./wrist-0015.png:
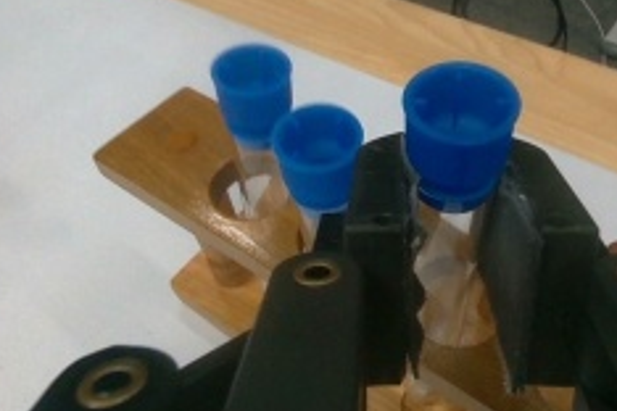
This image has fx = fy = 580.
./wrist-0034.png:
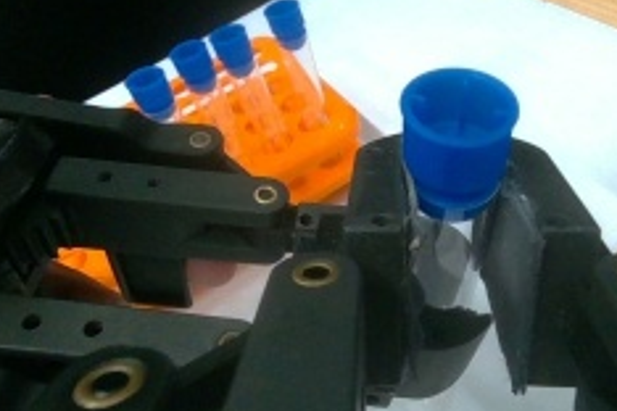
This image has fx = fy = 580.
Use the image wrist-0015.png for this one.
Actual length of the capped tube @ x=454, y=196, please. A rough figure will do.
That's around 2 cm.

